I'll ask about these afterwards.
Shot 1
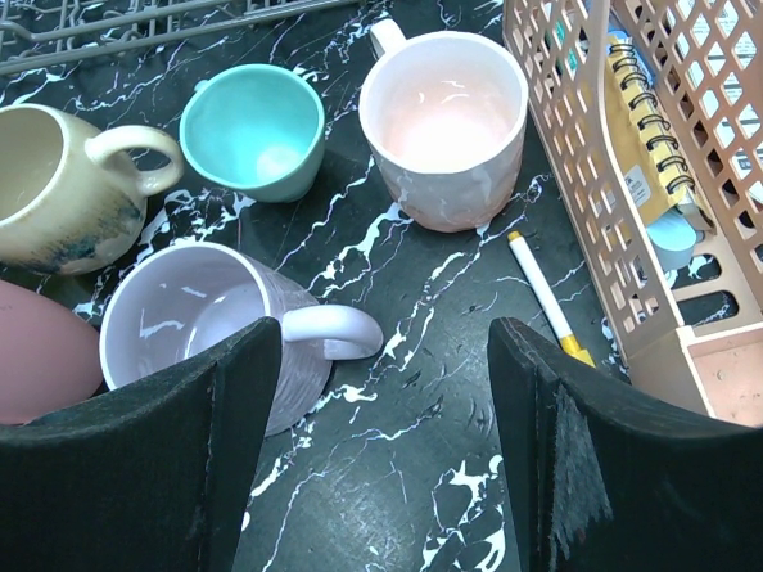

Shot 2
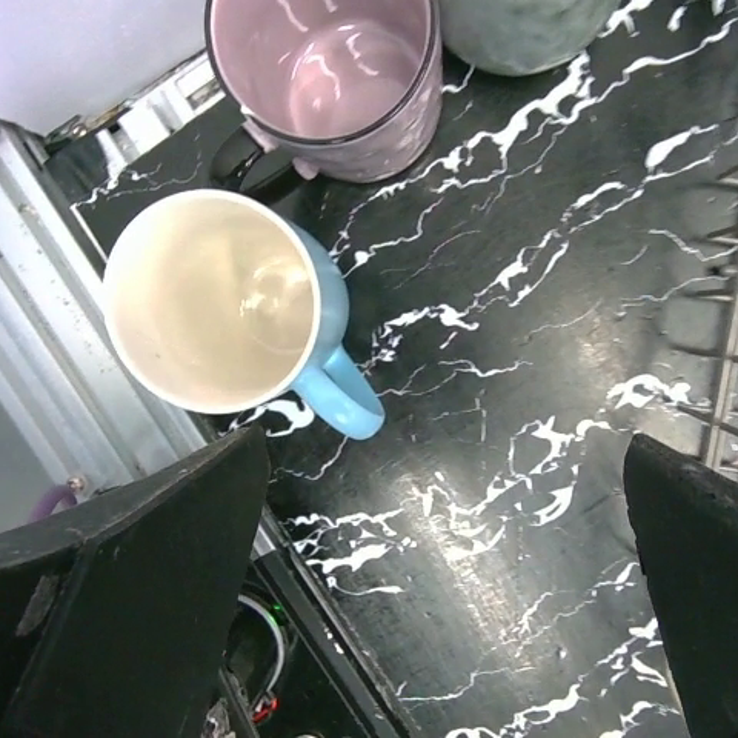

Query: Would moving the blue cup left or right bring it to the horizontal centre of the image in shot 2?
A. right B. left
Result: A
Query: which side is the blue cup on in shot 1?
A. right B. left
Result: B
